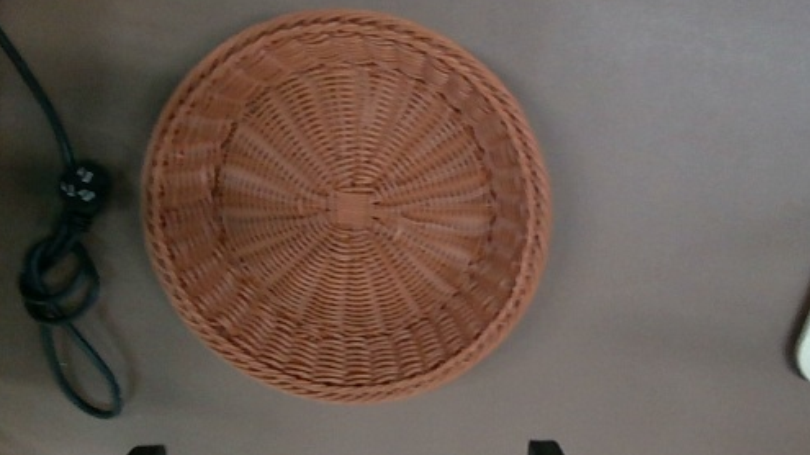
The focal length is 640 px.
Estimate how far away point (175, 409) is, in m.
0.55
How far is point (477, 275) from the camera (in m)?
0.50
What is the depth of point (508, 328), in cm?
47.3
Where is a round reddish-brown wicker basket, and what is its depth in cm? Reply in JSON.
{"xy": [347, 190], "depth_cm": 49.5}
